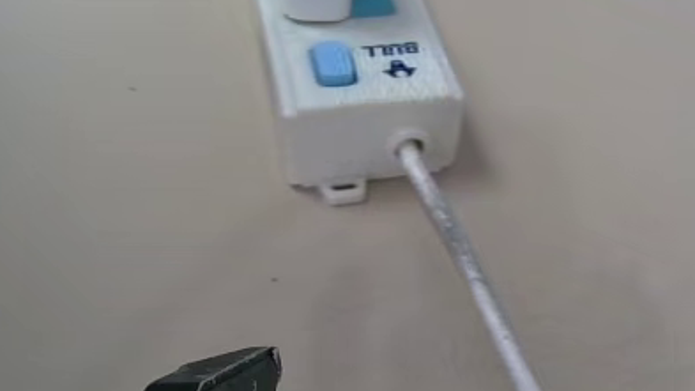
### Quick one: is the blue switch under 3 centimeters wide?
Yes

